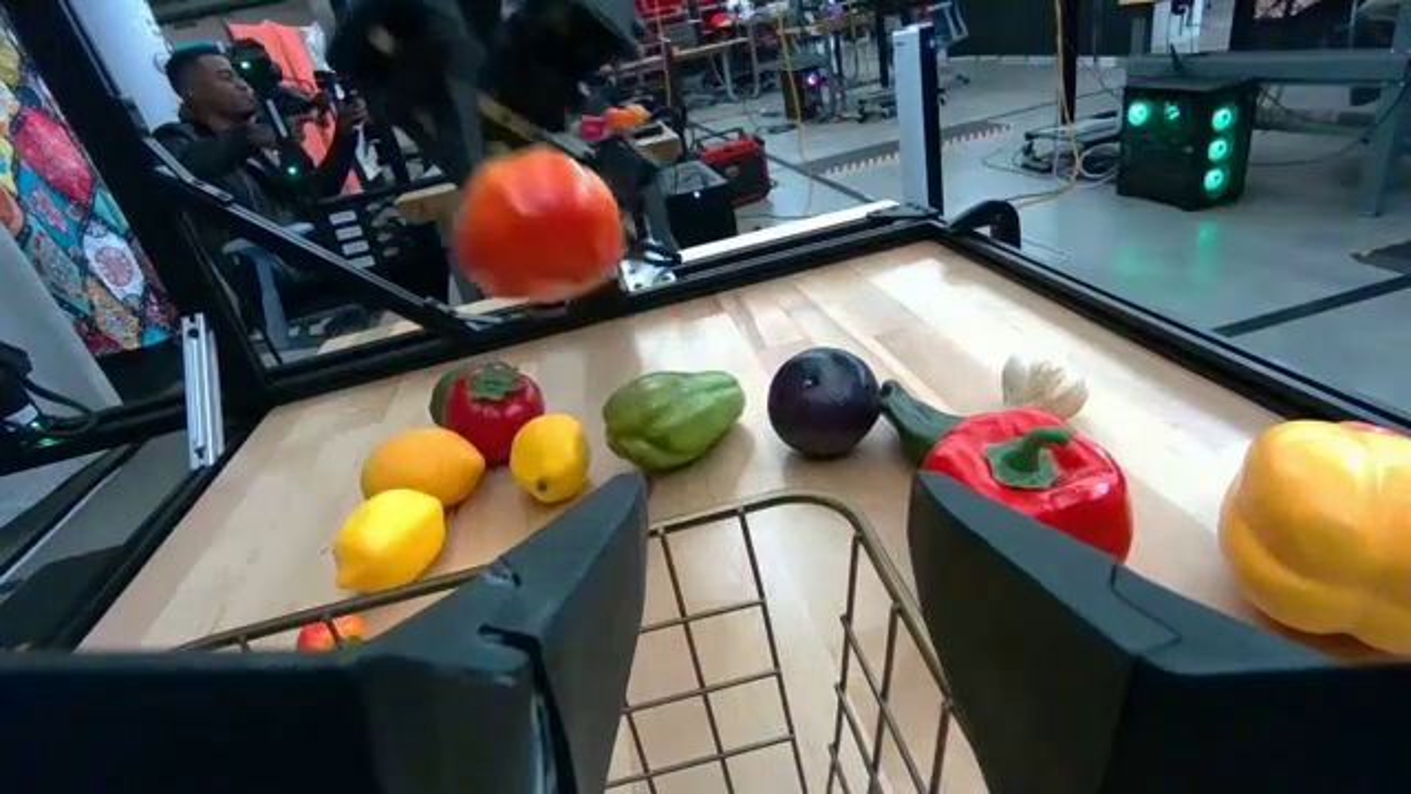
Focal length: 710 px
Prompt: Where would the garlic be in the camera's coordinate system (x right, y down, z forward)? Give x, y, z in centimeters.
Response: [19.7, -0.8, 41.3]

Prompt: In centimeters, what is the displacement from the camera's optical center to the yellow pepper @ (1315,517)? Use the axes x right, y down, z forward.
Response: [21.5, 4.2, 24.7]

